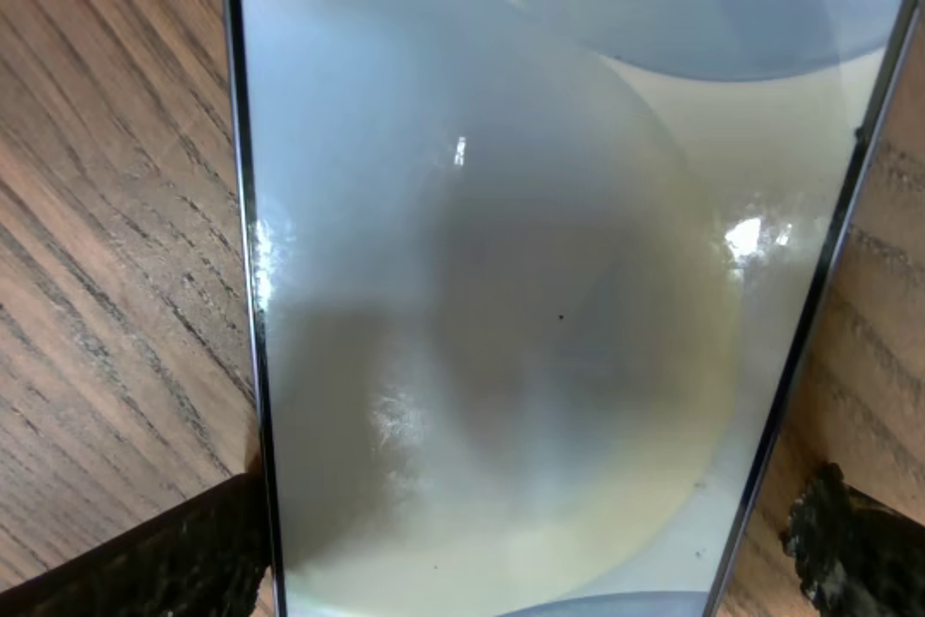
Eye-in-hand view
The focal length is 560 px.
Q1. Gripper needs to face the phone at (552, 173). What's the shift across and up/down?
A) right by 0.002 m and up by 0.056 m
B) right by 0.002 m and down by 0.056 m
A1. A) right by 0.002 m and up by 0.056 m

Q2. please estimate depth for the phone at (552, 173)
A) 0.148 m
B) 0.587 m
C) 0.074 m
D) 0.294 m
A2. C) 0.074 m

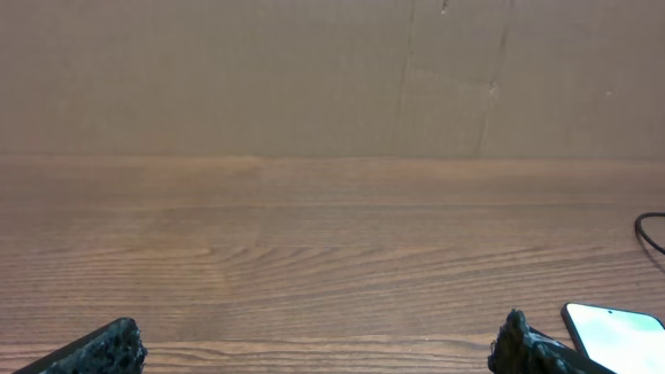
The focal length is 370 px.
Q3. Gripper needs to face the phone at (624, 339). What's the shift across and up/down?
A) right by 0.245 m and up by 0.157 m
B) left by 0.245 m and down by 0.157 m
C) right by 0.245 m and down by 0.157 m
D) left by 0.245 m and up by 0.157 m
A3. C) right by 0.245 m and down by 0.157 m

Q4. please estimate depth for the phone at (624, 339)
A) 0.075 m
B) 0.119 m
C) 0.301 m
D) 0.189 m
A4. C) 0.301 m

